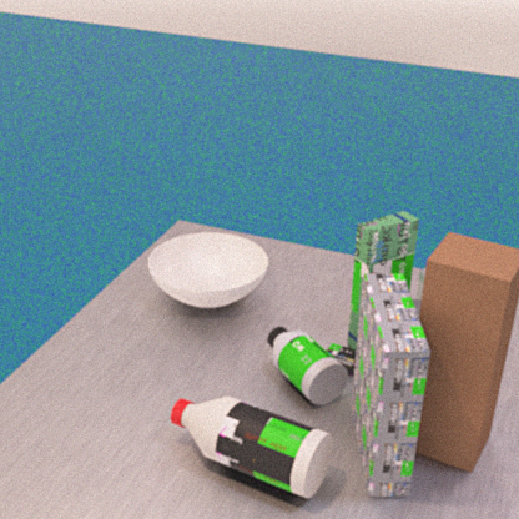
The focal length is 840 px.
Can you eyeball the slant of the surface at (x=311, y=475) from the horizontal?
89 deg.
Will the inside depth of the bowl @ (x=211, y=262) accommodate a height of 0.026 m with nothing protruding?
Yes.
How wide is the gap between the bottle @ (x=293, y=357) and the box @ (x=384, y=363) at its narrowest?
0.024 m.
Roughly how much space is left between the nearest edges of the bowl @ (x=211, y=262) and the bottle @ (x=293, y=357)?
0.092 m.
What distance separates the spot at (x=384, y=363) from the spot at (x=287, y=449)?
0.141 m.
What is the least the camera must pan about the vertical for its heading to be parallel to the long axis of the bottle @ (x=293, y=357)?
31 deg.
